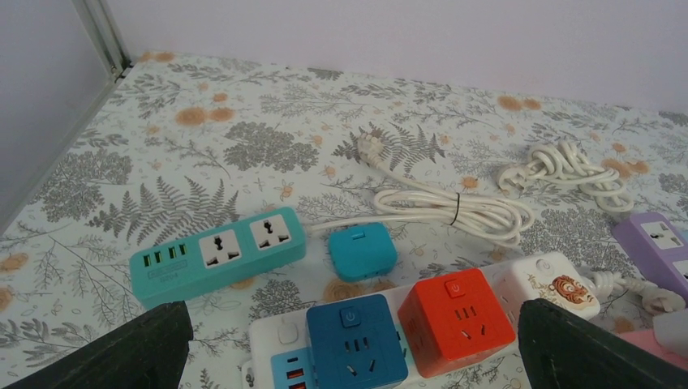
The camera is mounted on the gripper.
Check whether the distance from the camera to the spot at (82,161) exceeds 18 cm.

Yes.

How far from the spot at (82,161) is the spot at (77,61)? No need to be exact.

19 cm.

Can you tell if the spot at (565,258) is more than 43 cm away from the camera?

No.

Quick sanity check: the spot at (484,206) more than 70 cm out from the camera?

No.

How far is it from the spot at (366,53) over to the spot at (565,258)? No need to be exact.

41 cm.

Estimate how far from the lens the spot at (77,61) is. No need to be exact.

51 cm.

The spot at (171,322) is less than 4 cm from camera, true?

No.

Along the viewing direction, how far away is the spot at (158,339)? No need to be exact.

8 cm.

